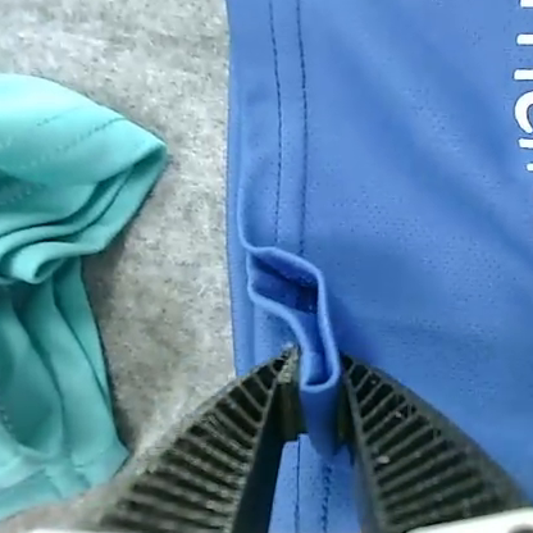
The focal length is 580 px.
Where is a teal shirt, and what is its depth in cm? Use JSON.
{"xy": [26, 286], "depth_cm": 15.0}
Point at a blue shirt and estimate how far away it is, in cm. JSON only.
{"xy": [488, 221], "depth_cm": 14.5}
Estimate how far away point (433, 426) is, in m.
0.101
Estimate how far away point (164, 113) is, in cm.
16.2
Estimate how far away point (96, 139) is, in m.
0.146
